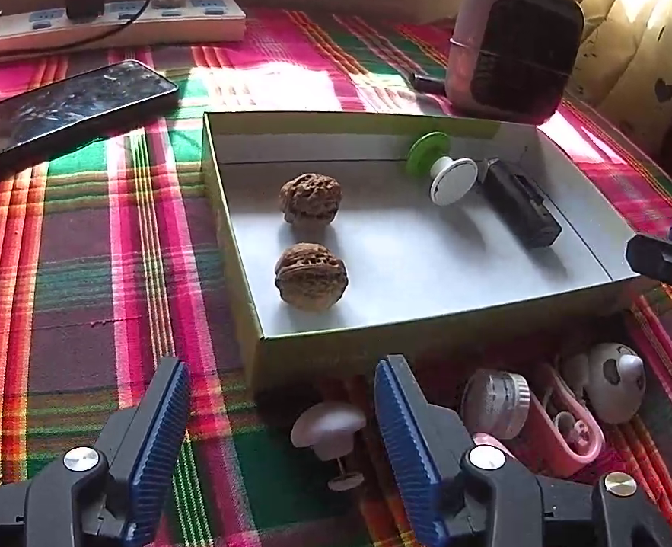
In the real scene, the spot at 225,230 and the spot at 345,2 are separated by 20.3 in, point to point.
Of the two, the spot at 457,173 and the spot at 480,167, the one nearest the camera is the spot at 457,173.
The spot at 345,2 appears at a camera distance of 22.0 in.
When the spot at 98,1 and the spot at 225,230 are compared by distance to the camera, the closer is the spot at 225,230.
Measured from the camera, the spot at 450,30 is 23.6 in away.
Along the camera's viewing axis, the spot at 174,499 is 5.4 in out.
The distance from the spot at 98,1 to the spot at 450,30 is 18.8 in.
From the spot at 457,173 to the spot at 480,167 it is 2.6 in.
